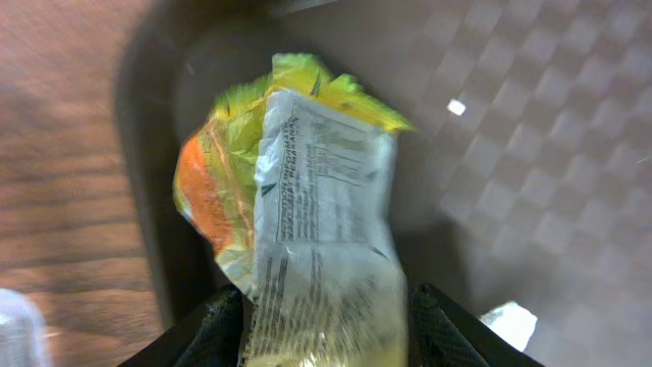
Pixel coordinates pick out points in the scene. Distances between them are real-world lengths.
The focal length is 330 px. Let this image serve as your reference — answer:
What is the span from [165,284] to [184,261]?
0.010 metres

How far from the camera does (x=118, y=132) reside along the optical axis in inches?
5.00

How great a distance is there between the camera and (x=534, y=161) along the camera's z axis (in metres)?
0.128

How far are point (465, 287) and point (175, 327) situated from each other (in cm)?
10.1

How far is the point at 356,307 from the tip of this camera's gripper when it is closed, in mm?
12

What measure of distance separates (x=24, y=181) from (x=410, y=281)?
0.497 feet

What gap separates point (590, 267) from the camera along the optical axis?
125 mm

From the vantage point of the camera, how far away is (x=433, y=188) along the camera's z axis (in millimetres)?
126

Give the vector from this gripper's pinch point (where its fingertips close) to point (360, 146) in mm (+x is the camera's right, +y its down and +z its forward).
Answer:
(11, -45, 8)

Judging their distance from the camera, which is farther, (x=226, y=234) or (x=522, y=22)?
(x=522, y=22)

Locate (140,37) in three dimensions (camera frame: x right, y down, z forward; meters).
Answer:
(-0.075, -0.058, 0.130)

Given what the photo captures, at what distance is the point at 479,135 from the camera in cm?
12.8

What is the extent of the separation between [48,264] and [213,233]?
0.269 feet

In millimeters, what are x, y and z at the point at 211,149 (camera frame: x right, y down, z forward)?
(-32, -9, 90)

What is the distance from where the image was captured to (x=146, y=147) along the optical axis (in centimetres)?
12.5

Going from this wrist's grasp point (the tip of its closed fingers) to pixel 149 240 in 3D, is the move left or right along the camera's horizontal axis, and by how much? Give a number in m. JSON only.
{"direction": "left", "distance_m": 0.066}

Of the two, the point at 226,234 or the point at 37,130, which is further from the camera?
the point at 37,130

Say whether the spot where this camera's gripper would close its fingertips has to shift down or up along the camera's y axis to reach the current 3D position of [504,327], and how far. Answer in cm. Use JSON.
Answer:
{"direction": "down", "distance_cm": 2.0}

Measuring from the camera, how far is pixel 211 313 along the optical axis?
73 millimetres

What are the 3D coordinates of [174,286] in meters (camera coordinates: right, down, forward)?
(-0.057, 0.038, 0.121)

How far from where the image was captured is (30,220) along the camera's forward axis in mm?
124

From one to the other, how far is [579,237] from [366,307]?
0.095 m

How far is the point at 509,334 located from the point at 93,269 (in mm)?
158

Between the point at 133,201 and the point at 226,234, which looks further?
the point at 133,201

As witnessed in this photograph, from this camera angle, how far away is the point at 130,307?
0.401 ft
